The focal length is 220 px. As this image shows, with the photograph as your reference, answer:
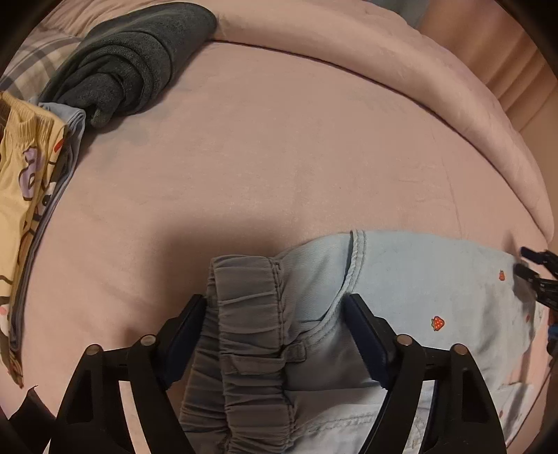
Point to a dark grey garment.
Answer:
(138,63)

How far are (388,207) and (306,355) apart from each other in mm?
122

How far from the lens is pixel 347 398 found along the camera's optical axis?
3.32 inches

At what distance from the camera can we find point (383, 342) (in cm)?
6.8

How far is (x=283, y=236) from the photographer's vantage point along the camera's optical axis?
12.6cm

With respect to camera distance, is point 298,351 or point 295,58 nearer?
point 298,351

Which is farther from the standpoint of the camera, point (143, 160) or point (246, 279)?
point (143, 160)

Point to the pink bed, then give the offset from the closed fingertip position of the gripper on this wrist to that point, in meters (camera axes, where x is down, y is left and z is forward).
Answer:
(279, 140), offset (-0.110, -0.001, 0.022)

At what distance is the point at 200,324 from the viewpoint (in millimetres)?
91

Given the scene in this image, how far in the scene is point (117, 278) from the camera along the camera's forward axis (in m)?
0.099

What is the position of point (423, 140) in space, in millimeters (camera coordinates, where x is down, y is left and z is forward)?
(-121, -178, 201)

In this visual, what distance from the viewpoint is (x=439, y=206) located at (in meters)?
0.165

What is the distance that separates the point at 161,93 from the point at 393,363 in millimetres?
264

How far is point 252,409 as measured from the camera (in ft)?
0.247

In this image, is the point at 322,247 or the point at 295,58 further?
the point at 295,58

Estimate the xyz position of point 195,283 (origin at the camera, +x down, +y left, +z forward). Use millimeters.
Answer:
(23, 44, 108)

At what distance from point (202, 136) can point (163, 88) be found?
9.8cm

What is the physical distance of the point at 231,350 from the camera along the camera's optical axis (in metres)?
0.086

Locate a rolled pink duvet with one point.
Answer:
[419, 76]

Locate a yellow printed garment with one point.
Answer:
(25, 182)
